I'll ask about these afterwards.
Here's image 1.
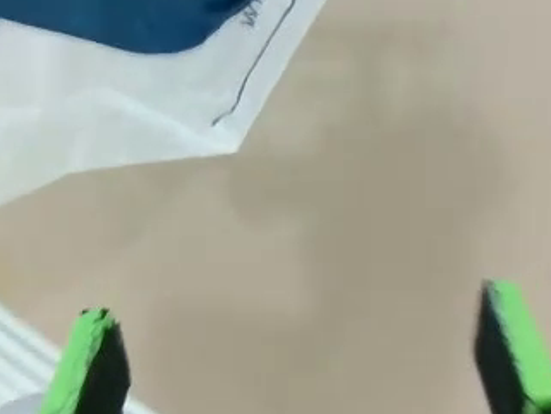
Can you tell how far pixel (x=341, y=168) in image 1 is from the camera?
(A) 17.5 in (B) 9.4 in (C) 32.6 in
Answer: (A)
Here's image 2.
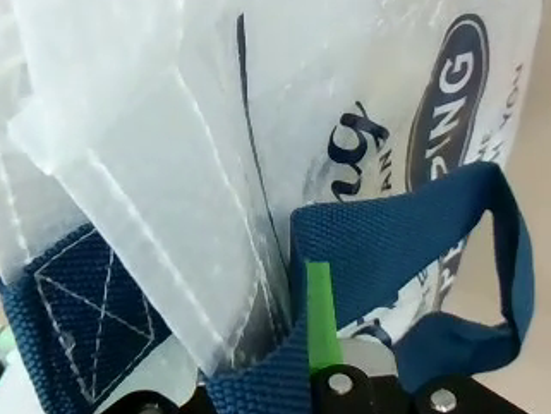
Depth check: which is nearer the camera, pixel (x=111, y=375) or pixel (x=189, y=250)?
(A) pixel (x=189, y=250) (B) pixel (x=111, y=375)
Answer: (A)
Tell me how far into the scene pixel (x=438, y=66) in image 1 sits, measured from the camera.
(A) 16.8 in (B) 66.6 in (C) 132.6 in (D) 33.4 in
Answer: (A)
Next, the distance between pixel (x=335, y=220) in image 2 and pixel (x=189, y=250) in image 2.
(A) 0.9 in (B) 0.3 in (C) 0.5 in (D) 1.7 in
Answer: (D)
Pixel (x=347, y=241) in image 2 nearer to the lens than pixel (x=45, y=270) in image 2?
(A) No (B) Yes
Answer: (A)
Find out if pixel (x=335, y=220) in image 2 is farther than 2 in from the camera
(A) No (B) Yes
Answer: (B)
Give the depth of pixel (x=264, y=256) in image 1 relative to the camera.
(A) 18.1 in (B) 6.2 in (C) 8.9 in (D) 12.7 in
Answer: (A)
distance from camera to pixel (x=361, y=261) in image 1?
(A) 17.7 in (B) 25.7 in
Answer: (A)
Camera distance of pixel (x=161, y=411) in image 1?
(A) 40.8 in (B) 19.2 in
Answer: (B)
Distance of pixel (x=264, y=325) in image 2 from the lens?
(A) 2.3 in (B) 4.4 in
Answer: (B)
